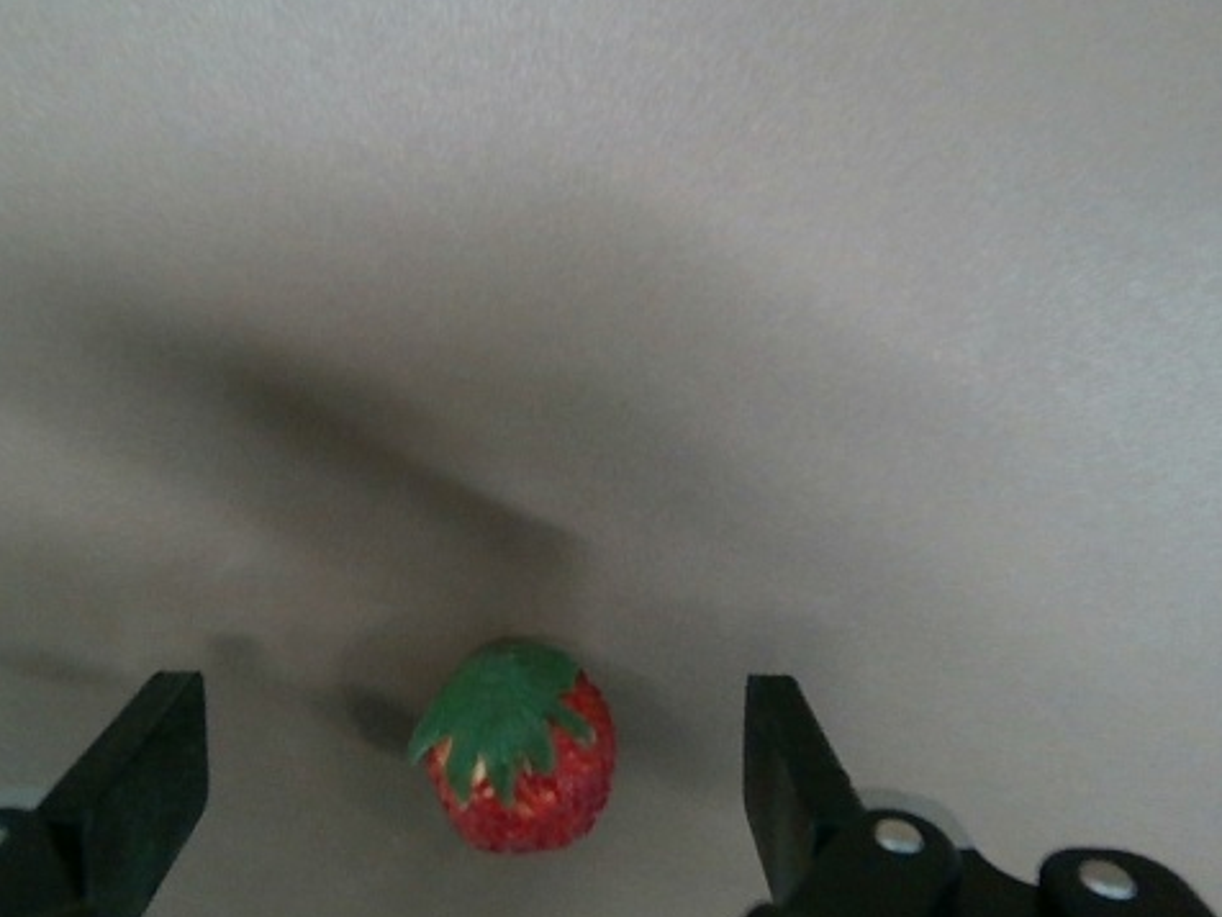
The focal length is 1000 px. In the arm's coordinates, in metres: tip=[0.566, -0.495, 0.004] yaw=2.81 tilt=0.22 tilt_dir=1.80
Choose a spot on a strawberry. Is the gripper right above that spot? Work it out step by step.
Strawberry: pixel (517, 741)
Spot straight below the gripper: (476, 703)
Error right in the picture ≈ 0.006 m
Error up in the picture ≈ 0.002 m
Picture right, in the arm's axes = (cos(yaw), sin(yaw)) = (cos(2.81), sin(2.81)) = (-0.946, 0.326)
Picture up, in the arm's axes = (-sin(yaw), cos(yaw)) = (-0.326, -0.946)
Move = error right * picture right + error up * picture up = 0.006 * (-0.946, 0.326) + 0.002 * (-0.326, -0.946) = (-0.006, 0.000) m
Target = tip + move = (0.566, -0.495) + (-0.006, 0.000) = (0.560, -0.495) m
Length of the move = sqrt((-0.006)^2 + 0.000^2) = 0.006 m
Lined up (within 0.02 m)? 0.006 < 0.02, so yes
